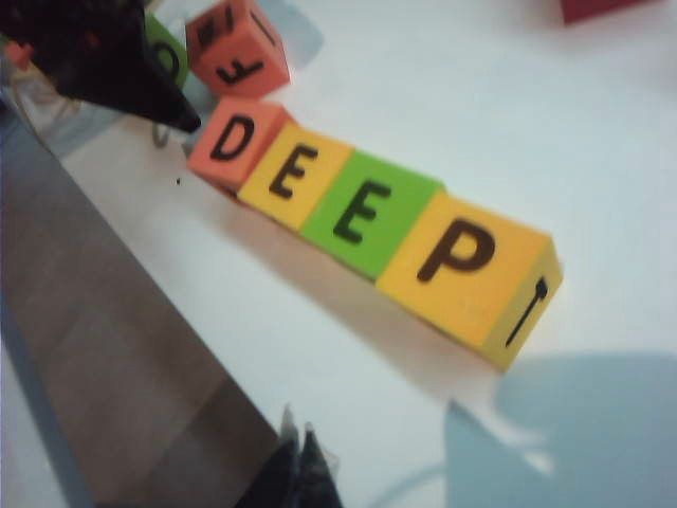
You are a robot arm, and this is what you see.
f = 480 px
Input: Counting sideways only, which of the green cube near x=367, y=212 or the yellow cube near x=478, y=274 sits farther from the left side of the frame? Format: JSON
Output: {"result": "the yellow cube"}
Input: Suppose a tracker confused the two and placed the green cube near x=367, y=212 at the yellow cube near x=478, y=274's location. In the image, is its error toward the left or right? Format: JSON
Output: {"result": "right"}
